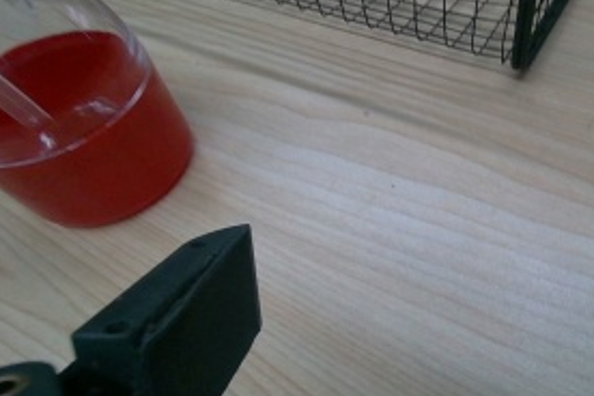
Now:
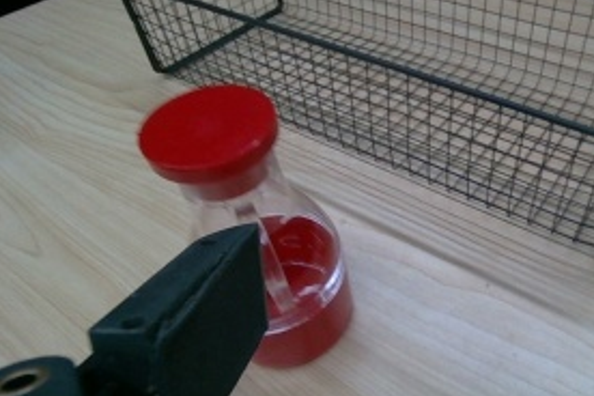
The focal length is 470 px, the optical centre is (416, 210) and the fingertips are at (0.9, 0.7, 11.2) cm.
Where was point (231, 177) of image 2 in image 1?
out of view
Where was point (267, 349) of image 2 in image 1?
[50, 195]
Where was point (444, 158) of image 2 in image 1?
out of view
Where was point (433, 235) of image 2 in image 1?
[305, 68]
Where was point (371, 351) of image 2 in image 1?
[212, 199]
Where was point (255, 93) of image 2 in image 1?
out of view
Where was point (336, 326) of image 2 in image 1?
[161, 170]
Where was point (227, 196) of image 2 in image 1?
out of view
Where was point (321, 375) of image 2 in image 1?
[147, 231]
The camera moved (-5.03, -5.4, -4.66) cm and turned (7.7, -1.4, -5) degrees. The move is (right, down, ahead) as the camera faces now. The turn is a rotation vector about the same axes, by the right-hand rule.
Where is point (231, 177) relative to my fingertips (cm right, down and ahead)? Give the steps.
Match in image 1: out of view, so can't triangulate
Depth ≈ 14.0 cm
Right of the camera = (x - centre x) * depth / focal length = (231 - 416) * 14.0 / 470 = -5.5 cm
Down from the camera = (y - centre y) * depth / focal length = (177 - 210) * 14.0 / 470 = -1.0 cm
From the fingertips = (right, down, depth) - fingertips = (-5.5, -1.0, 14.0) - (0.9, 0.7, 11.2) = (-6.4, -1.7, 2.8) cm
Is that point where the fingertips would close? no
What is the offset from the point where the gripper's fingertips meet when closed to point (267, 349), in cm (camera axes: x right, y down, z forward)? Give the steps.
Match in image 1: (50, 195)
Lens distortion: small
Without the rotation = (50, 195) rotated by (-7.7, 1.4, 5) degrees = (68, 227)
Parallax in x = 68 - 267 = -199 px
Pixels from centre = 68 - 416 = -348 px
Depth = (focal length * move right - pixels from centre * move ahead) / parallax = (470 * (-5.03) - (-348) * (-4.66)) / (-199) = (-2364.1 - 1621.68) / (-199) = -3985.78 / (-199) = 20.0 cm
Right of the camera = (x - centre x) * depth / focal length = (267 - 416) * 20.0 / 470 = -6.3 cm
Down from the camera = (y - centre y) * depth / focal length = (349 - 210) * 20.0 / 470 = 5.9 cm
From the fingertips = (right, down, depth) - fingertips = (-6.3, 5.9, 20.0) - (0.9, 0.7, 11.2) = (-7.2, 5.2, 8.8) cm
Is that point where the fingertips would close? no
